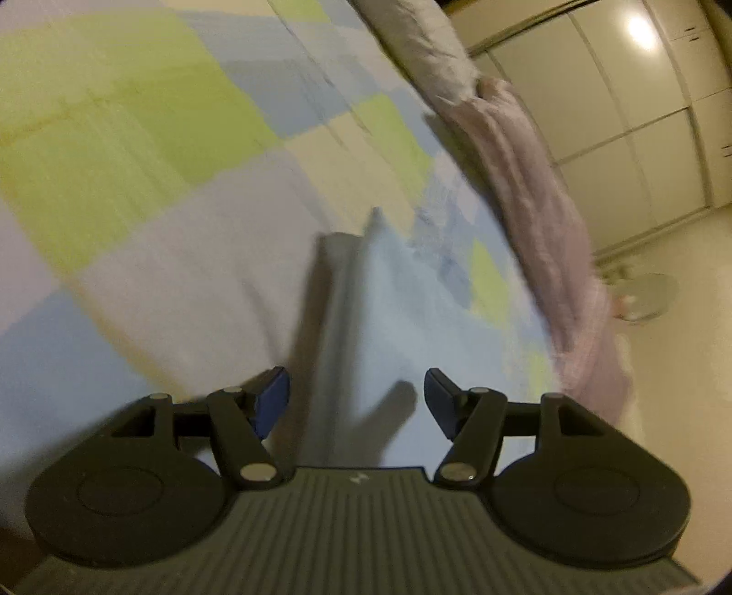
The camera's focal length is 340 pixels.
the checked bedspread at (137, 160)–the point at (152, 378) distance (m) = 0.097
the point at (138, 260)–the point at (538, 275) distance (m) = 0.846
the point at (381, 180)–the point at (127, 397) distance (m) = 0.285
